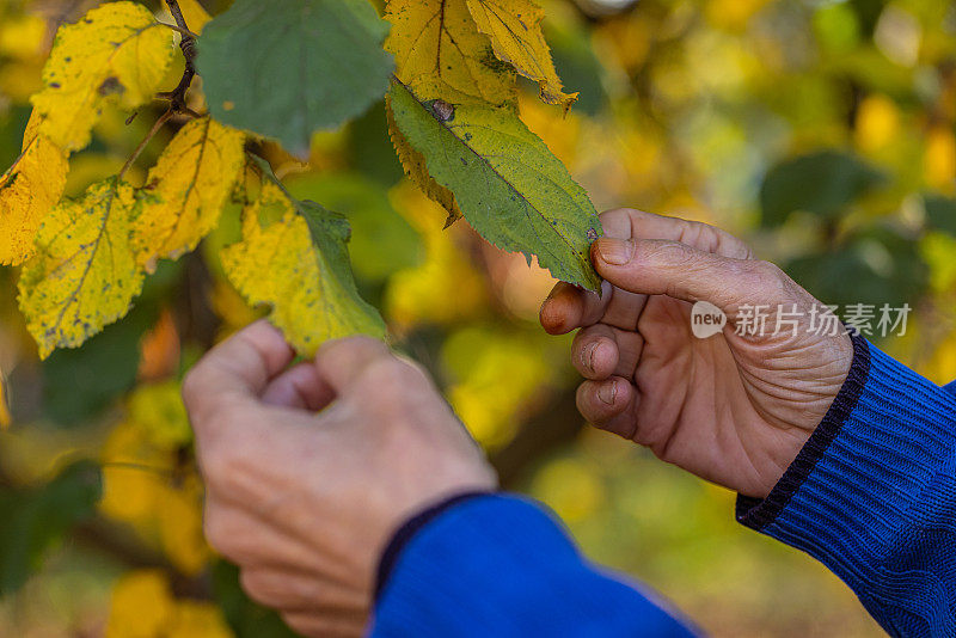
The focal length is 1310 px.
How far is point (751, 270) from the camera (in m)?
0.54
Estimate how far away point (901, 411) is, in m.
0.56
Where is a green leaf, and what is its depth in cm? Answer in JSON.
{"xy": [504, 181], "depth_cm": 46.3}
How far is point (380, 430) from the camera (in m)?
0.42
